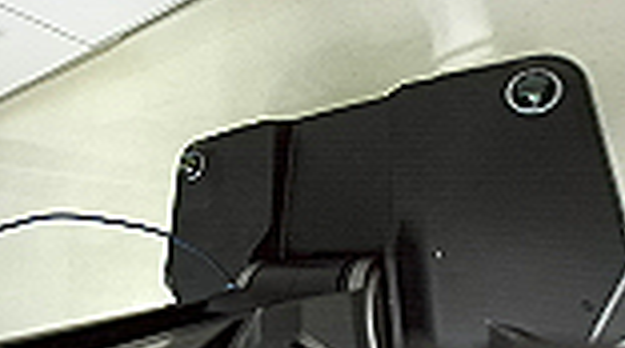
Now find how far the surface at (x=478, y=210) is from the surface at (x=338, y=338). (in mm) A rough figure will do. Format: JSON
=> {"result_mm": 212}
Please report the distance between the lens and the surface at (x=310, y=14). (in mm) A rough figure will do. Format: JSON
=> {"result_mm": 919}
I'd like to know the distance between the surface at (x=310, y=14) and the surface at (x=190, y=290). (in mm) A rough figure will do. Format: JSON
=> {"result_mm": 708}
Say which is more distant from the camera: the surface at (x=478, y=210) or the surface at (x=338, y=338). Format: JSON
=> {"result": "surface at (x=478, y=210)"}
